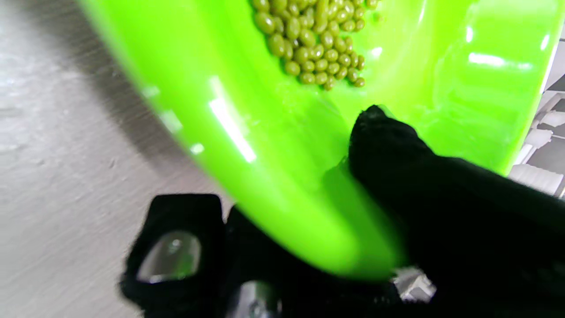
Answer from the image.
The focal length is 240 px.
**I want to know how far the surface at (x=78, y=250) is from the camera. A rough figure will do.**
5 inches

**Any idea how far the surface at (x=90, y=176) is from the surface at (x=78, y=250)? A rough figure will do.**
2 inches

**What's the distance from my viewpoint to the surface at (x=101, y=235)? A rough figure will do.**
5 inches

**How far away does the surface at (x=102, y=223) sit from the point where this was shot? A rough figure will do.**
5 inches

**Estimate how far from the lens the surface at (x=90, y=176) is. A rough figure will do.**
5 inches

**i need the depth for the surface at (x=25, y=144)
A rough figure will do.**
4 inches

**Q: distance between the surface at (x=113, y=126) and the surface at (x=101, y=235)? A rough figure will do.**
3 inches

